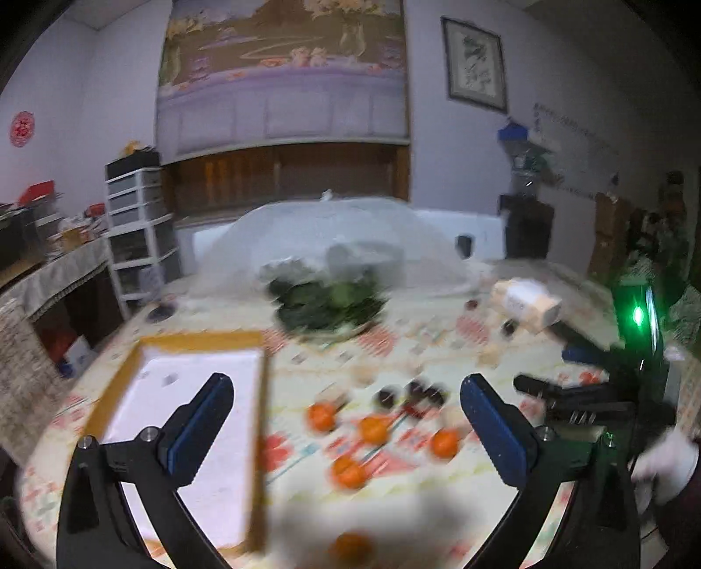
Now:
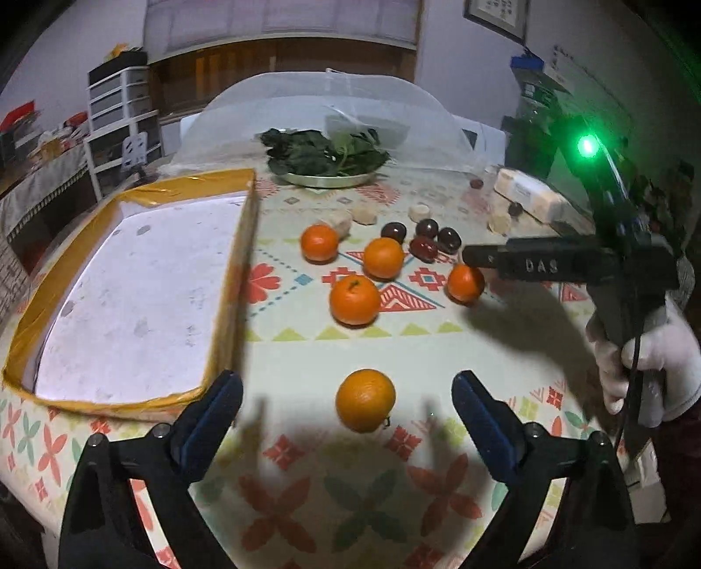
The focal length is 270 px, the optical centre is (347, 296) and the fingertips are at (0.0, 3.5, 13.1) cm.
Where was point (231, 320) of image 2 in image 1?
[253, 487]
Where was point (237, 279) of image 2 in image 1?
[255, 450]
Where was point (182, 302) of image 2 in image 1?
[212, 463]
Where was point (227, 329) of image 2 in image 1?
[251, 495]
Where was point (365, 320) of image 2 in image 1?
[357, 489]
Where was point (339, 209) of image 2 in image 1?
[340, 371]
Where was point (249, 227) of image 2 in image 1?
[261, 394]
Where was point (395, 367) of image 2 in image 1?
[380, 521]
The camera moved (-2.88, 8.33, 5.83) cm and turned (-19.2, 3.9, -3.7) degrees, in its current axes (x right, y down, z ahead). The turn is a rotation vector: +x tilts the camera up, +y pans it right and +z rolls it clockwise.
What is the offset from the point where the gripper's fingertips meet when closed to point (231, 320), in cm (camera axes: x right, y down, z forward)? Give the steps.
In image 1: (253, 487)
Lens distortion: too large to triangulate
Depth ≈ 15.9 cm
Right of the camera ≈ -7.4 cm
Down from the camera ≈ 1.5 cm
From the fingertips = (right, down, depth) - fingertips = (-7.4, 1.5, 15.9) - (0.0, 3.5, 13.1) = (-7.4, -2.0, 2.8) cm
Would the fingertips close on that exact spot? no
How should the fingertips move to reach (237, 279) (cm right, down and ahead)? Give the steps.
In image 1: (255, 450)
Lens distortion: too large to triangulate
Depth ≈ 18.4 cm
Right of the camera ≈ -8.0 cm
Down from the camera ≈ -1.3 cm
From the fingertips = (right, down, depth) - fingertips = (-8.0, -1.3, 18.4) - (0.0, 3.5, 13.1) = (-8.0, -4.8, 5.3) cm
Would the fingertips close on that exact spot? no
